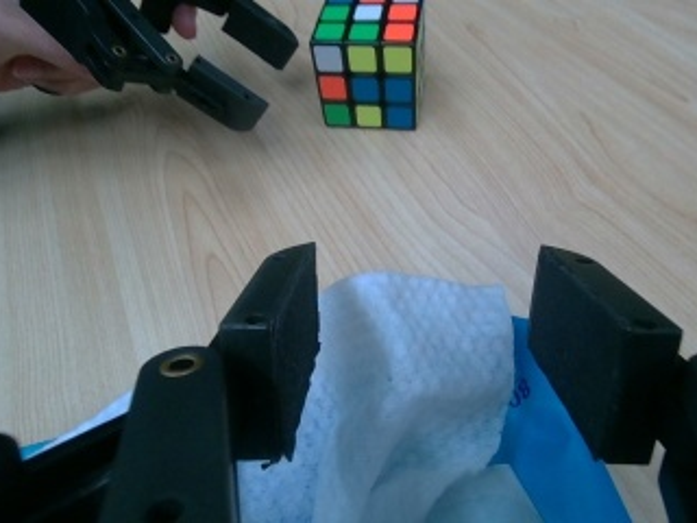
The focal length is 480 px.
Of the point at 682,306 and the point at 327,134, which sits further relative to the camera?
the point at 327,134

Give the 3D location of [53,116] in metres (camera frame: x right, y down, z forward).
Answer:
(-0.200, -0.099, 0.333)

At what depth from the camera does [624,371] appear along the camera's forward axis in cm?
6.8

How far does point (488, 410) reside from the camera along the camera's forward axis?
0.138 meters

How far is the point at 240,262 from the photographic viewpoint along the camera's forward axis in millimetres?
242

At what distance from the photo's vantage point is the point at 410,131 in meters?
0.279

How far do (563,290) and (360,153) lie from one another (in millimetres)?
202

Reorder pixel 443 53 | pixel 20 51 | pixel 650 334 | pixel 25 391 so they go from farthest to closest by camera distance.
pixel 443 53 > pixel 20 51 > pixel 25 391 > pixel 650 334

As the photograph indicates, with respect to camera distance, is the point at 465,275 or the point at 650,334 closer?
the point at 650,334

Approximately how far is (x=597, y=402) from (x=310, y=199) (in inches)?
8.02

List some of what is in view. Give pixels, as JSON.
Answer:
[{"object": "white wipe", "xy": [408, 371]}]

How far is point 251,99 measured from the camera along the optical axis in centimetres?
23.6

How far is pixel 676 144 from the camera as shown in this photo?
0.812 feet

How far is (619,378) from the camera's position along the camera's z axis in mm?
69

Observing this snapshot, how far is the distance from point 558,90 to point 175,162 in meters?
0.238

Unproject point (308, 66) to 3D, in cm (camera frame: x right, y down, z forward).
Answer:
(-2.7, -13.5, 32.9)

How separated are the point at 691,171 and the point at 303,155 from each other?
0.692ft

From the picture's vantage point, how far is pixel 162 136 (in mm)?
306
